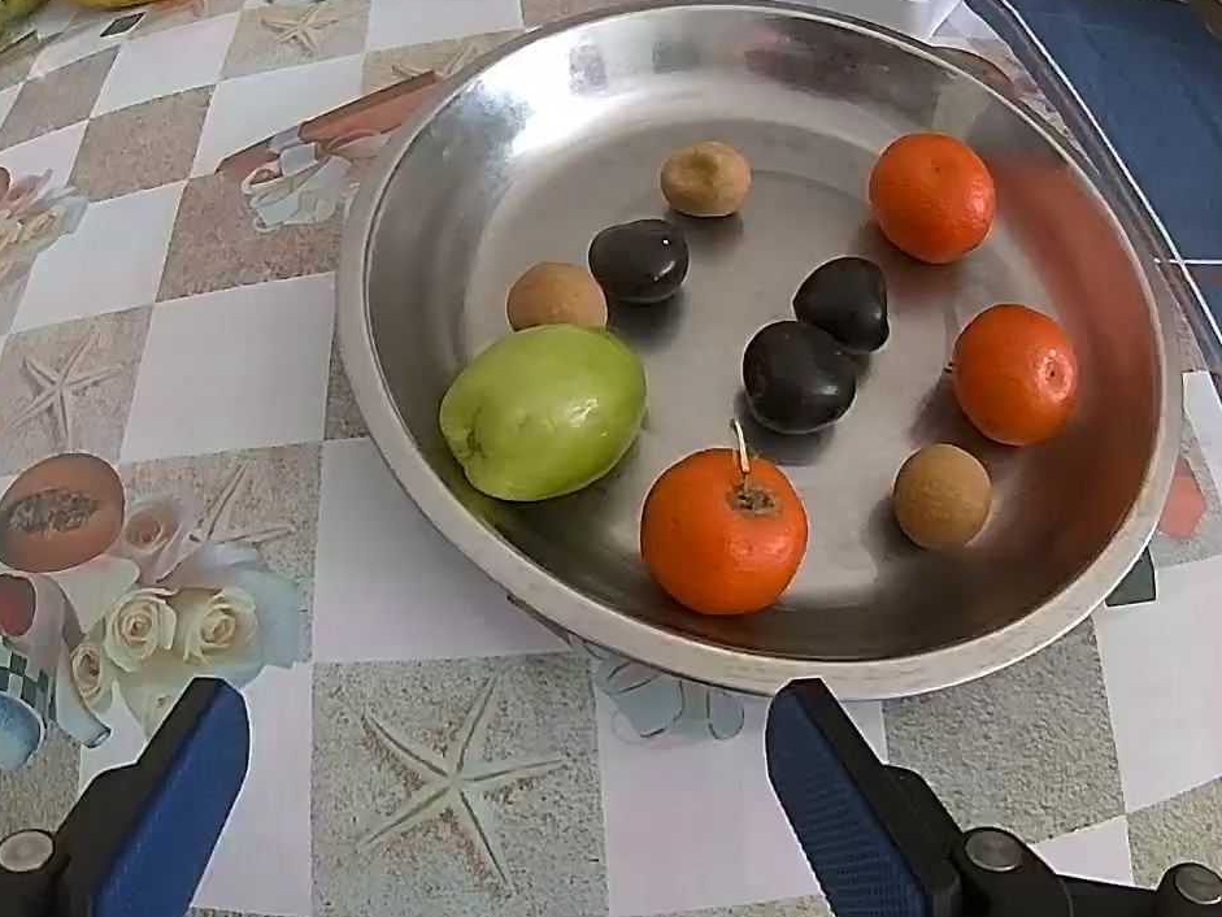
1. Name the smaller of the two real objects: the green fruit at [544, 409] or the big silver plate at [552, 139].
The green fruit.
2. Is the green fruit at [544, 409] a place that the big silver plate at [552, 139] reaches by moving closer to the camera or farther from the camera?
Closer.
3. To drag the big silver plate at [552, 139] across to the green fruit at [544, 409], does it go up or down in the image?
Down.
